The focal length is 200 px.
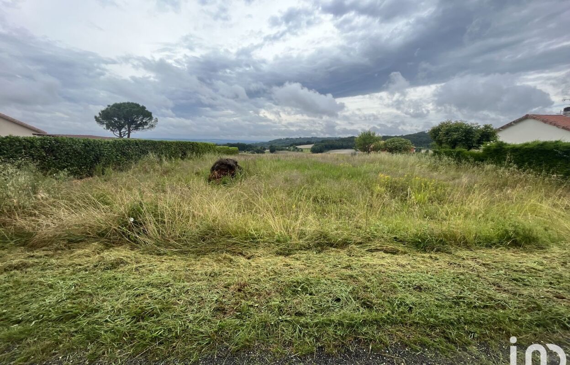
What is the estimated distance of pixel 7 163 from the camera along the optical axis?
5.50 meters

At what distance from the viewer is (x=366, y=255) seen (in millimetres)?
2572

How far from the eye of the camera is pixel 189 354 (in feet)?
4.47

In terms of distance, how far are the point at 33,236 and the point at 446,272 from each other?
5.42 metres

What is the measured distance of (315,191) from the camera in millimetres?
5461

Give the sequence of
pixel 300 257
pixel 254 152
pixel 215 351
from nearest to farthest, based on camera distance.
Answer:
pixel 215 351 < pixel 300 257 < pixel 254 152

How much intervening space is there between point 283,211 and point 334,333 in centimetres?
250

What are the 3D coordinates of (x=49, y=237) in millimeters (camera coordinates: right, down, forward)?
(-3300, 776, 2859)

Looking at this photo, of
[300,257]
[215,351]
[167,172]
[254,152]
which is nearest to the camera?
[215,351]

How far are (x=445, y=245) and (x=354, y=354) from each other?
7.49 ft

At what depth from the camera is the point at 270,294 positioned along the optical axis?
1874 mm

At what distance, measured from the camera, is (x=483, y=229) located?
10.1 ft

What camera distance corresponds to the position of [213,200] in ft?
12.8

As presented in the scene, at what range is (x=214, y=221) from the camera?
10.6ft

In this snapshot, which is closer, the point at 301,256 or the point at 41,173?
the point at 301,256

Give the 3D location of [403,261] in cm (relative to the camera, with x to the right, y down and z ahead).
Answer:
(140, 93, 242)

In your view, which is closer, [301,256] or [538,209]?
[301,256]

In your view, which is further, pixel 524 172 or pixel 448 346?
pixel 524 172

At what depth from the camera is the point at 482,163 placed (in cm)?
946

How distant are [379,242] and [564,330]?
1.55m

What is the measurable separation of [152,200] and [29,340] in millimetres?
2512

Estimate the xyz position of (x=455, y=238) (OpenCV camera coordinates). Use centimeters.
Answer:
(245, 80, 294)

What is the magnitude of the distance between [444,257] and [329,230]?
143 centimetres
